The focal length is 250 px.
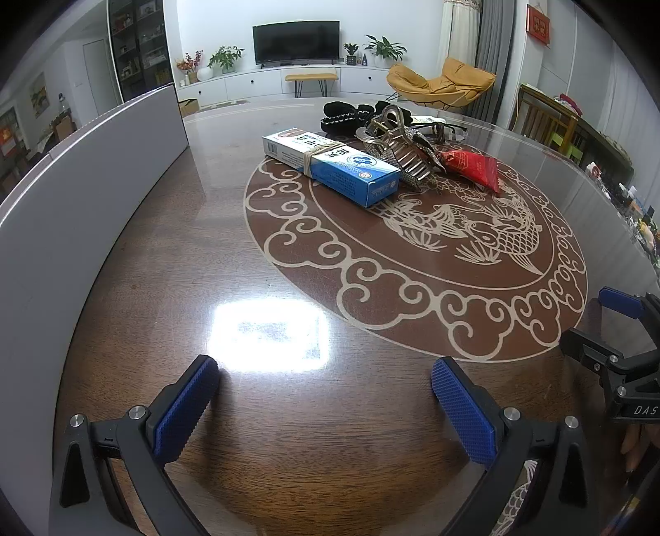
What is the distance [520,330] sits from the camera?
0.121 m

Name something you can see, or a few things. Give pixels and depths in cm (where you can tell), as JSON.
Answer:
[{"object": "grey curved panel", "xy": [83, 198]}, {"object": "wooden table", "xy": [330, 412], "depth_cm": 10.2}, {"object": "red packet", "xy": [474, 165], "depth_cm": 20.0}]

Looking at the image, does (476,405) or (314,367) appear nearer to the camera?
(476,405)

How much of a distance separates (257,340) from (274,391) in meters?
0.027

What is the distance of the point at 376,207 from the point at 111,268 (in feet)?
0.714

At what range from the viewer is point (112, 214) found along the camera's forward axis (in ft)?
0.524

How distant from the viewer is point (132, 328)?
12.3 cm

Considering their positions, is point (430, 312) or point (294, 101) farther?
point (294, 101)

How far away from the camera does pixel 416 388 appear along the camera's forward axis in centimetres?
10.7

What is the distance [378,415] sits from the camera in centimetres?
10.0

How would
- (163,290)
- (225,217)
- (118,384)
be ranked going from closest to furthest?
(118,384), (163,290), (225,217)

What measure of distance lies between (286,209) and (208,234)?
0.061 meters

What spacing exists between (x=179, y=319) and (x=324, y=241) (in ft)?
0.331

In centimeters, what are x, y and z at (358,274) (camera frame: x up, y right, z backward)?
(0.6, 2.0, -14.5)

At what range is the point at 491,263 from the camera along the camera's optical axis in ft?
0.500

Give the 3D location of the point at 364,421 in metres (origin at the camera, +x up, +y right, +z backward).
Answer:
(-0.059, 0.018, -0.099)

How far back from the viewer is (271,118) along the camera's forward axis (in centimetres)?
32.4

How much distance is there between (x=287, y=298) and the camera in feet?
0.448
